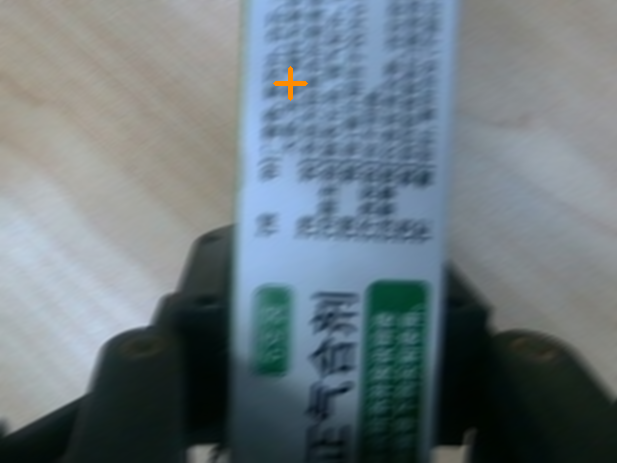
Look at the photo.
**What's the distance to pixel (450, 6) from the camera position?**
7.3 cm

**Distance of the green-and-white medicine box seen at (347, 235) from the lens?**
7.1 cm

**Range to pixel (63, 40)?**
15.0 cm

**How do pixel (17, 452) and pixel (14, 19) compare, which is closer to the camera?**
Pixel (17, 452)

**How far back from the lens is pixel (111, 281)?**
15.2 cm

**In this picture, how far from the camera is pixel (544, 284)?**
16.4 cm

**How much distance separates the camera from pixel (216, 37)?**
15.4 cm

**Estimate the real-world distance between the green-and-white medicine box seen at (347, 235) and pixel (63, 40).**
12.8 cm

